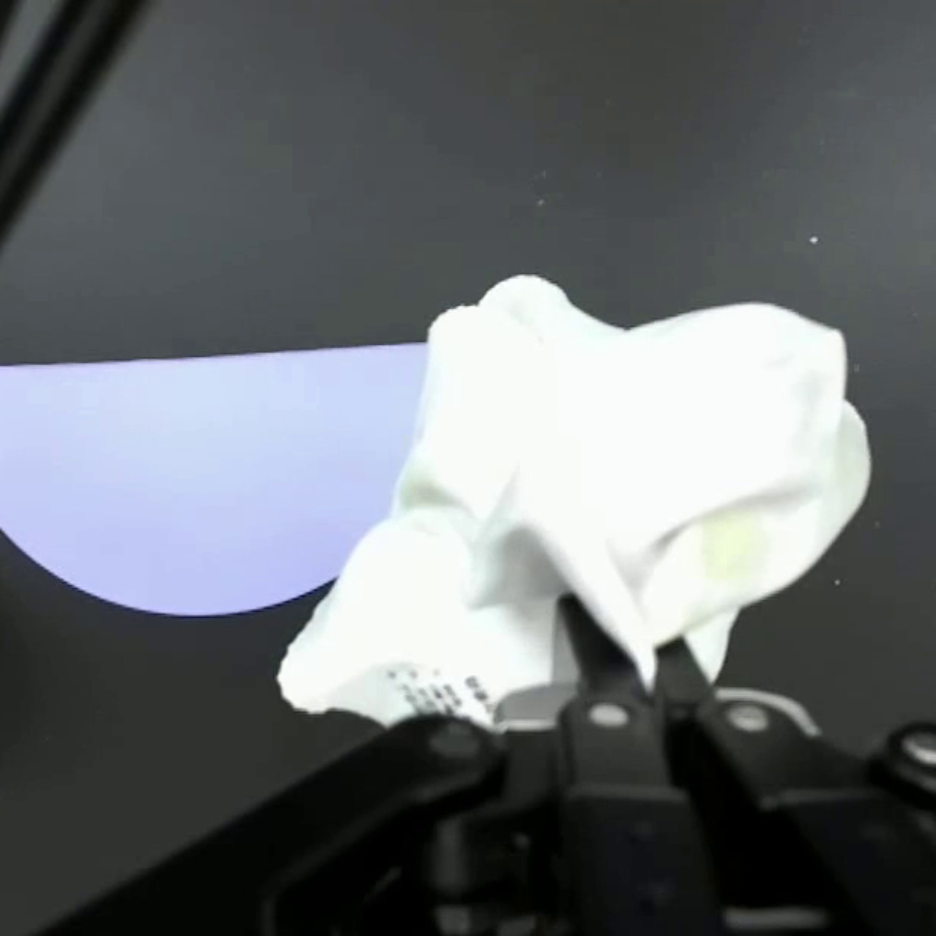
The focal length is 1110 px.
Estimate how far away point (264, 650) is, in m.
0.516
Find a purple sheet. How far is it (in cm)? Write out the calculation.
Position in the image: (181, 477)
Endpoints: (178, 359), (191, 613)
Size in the image = √((191 − 178)² + (613 − 359)²) = 254 px
Physical size ≈ 11.9 cm
Depth = focal length × physical size ÷ size in the image = 1110 × 11.9 ÷ 254 = 52.0 cm
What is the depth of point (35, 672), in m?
0.526
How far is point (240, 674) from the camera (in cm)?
51.7
